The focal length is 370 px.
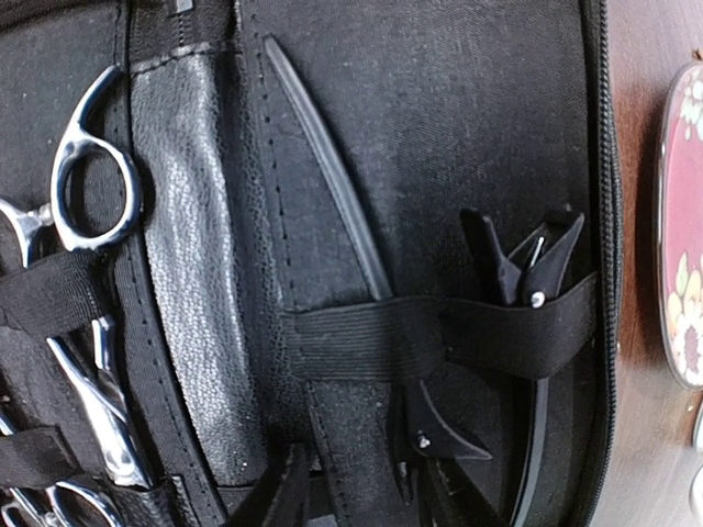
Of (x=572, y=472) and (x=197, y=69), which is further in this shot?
(x=572, y=472)

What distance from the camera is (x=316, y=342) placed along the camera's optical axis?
86 mm

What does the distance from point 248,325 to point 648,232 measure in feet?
0.51

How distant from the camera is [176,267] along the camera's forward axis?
7.9cm

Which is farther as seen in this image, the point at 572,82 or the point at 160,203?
the point at 572,82

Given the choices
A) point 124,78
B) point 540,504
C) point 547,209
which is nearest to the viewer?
point 124,78

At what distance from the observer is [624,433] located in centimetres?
13.4

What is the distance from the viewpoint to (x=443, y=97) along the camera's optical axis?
0.296 feet

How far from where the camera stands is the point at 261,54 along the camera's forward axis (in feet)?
0.26

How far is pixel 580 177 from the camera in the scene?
0.10 m

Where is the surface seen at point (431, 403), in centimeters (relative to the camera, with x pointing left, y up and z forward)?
(-1.9, -3.7, 9.1)

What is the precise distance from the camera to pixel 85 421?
2.96 inches

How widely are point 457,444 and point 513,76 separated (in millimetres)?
108

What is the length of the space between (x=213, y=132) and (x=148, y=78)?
0.076ft

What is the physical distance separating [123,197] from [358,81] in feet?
0.21

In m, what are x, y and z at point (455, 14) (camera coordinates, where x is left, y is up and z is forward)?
(-0.029, 0.072, 0.089)

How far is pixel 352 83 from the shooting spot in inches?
3.34

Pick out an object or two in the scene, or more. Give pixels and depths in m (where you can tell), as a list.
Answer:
- elastic band (361, 334)
- red saucer (683, 219)
- open black zip case (461, 111): 0.092 m
